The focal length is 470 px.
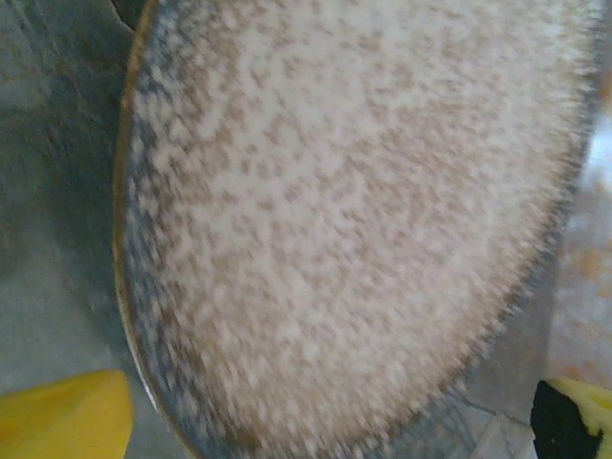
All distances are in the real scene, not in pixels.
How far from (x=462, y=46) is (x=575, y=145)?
0.132m

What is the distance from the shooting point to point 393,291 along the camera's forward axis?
0.679 ft

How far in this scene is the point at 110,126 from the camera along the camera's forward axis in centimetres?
11.8

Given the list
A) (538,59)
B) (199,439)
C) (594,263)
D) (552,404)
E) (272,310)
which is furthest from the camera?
(594,263)

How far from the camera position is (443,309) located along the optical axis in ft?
0.796

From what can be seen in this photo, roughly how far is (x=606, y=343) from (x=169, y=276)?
1.348 ft

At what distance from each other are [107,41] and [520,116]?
7.66 inches

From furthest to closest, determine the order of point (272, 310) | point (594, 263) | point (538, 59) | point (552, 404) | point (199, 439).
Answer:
point (594, 263), point (538, 59), point (272, 310), point (199, 439), point (552, 404)

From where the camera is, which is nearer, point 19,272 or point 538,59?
point 19,272

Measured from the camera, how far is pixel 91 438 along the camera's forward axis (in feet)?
0.274

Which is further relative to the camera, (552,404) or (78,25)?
(78,25)

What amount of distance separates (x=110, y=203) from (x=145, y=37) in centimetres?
4.8

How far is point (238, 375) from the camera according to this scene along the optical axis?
15.4 centimetres

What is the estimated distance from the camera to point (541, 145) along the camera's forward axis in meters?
0.250

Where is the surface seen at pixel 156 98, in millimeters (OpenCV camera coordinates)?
(-32, -28, 102)

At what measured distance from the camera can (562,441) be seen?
0.262 feet

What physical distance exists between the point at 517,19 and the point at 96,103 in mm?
180

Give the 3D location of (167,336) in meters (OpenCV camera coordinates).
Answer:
(-0.036, 0.028, 0.123)

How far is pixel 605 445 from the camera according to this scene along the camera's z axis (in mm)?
67

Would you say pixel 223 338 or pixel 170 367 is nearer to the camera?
pixel 170 367

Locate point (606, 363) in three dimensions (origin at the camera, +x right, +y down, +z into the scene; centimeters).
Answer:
(26.8, 11.9, 40.5)

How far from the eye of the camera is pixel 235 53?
0.391 feet

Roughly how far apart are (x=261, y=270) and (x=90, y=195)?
5.5cm
